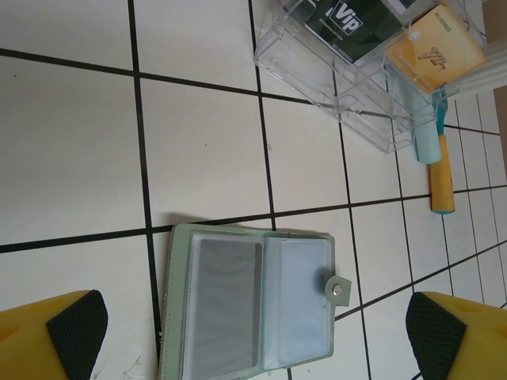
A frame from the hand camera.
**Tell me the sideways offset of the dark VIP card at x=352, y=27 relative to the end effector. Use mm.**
right: 79 mm

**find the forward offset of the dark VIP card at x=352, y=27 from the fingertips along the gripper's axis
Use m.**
0.216 m

